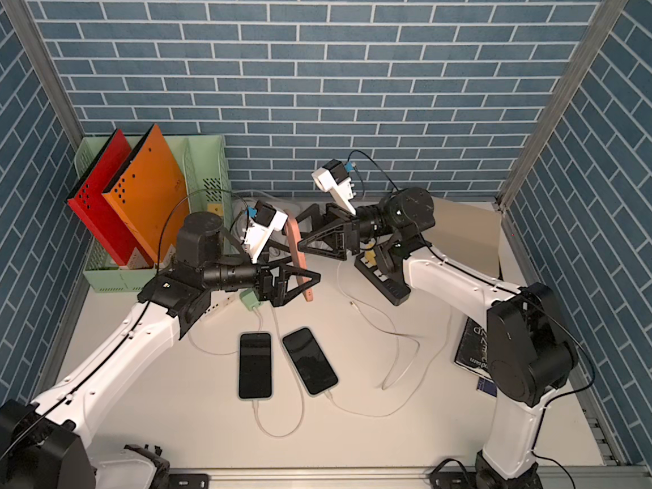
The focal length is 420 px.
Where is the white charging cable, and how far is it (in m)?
(393, 364), 0.921 m
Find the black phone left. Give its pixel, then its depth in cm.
(255, 348), 93.7 cm
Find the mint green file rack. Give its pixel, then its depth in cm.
(90, 148), 100.3 cm
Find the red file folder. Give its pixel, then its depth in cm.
(89, 199), 83.6 cm
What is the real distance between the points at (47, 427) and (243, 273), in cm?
31.3
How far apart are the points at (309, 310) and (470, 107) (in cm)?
64.4
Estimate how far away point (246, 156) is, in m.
1.160
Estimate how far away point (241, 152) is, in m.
1.148
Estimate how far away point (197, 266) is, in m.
0.591
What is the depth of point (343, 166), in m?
0.660
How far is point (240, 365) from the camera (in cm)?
90.1
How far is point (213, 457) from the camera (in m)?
0.776
